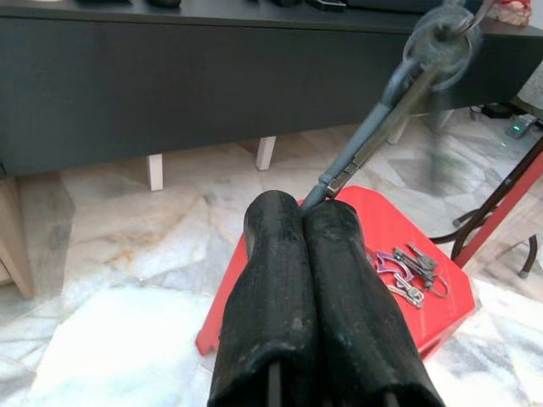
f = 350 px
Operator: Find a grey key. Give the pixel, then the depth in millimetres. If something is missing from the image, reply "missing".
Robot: x=373, y=127, 91mm
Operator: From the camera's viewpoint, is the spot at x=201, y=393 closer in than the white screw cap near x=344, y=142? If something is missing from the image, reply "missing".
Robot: missing
